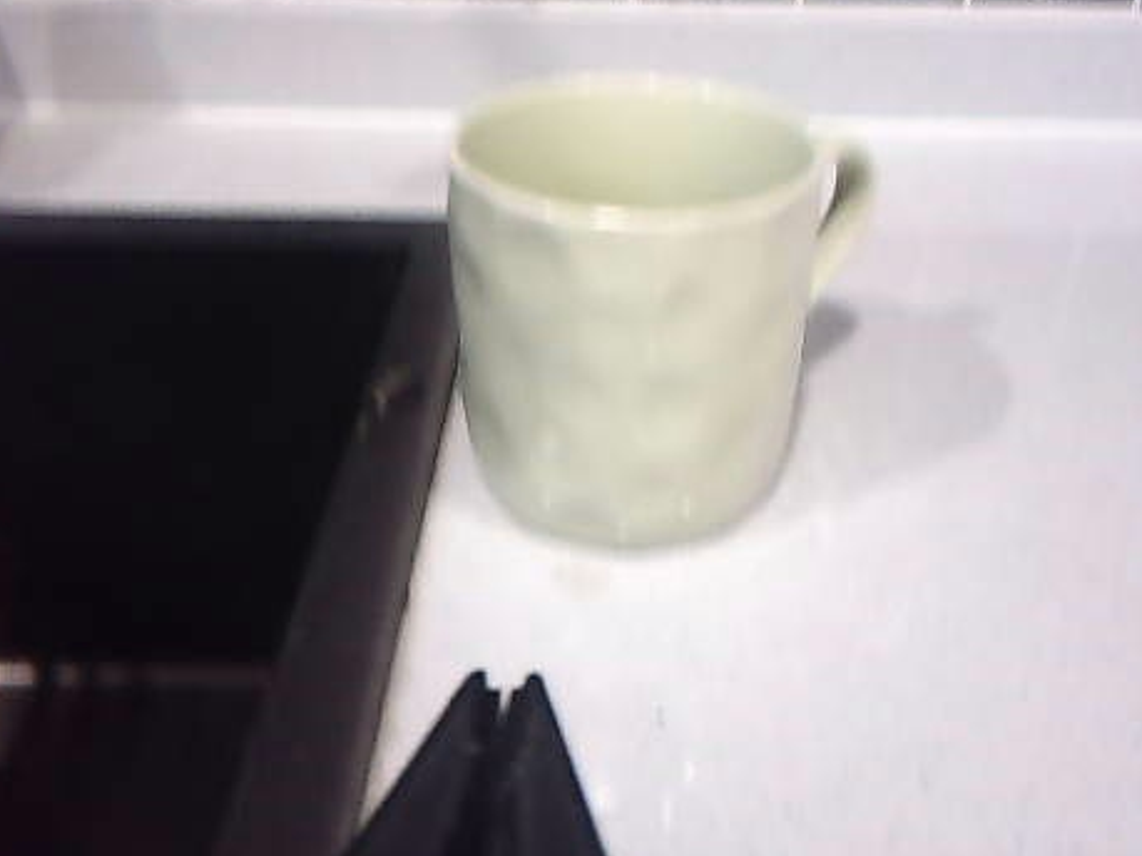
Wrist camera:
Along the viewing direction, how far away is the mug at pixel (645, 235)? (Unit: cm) 23.5 centimetres
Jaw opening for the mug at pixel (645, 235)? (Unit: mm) 90 millimetres
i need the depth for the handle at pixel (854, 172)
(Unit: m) 0.317 metres
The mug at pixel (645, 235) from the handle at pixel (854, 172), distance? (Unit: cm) 10.4 centimetres
